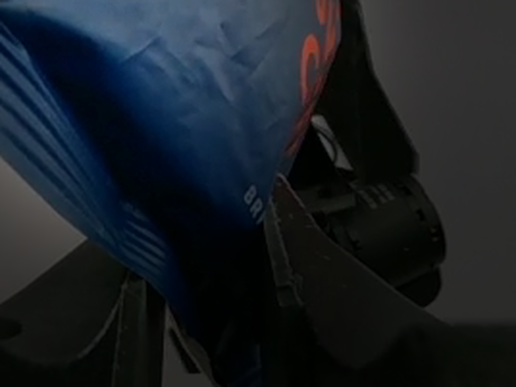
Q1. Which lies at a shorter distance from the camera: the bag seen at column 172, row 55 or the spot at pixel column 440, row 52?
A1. bag seen at column 172, row 55

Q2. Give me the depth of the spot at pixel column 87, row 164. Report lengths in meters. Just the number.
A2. 0.086

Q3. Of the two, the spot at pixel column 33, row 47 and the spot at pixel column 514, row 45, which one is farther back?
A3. spot at pixel column 514, row 45

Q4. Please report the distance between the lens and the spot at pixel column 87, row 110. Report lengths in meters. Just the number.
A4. 0.083

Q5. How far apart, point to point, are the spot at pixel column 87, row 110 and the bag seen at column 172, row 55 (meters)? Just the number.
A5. 0.014

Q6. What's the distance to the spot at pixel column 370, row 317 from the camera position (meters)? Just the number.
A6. 0.081

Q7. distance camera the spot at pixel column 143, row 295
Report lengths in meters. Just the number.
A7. 0.093

